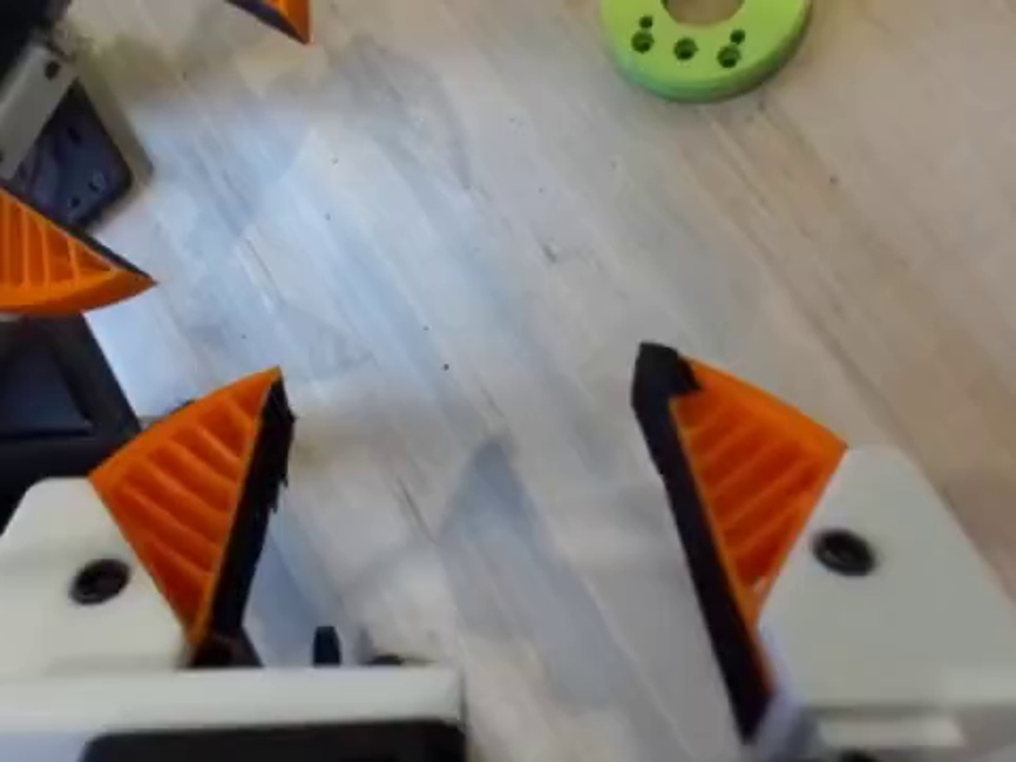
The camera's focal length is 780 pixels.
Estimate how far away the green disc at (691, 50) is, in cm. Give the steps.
True size ≈ 7.9 cm
Edges: (610, 50), (792, 50)
Size in the image = 792 − 610 = 182 px
Distance from the camera = focal length × true size / size in the image = 780 × 7.9 / 182 = 33.9 cm
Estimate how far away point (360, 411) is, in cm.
40.0
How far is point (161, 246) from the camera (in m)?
0.447
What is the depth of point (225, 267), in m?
0.432
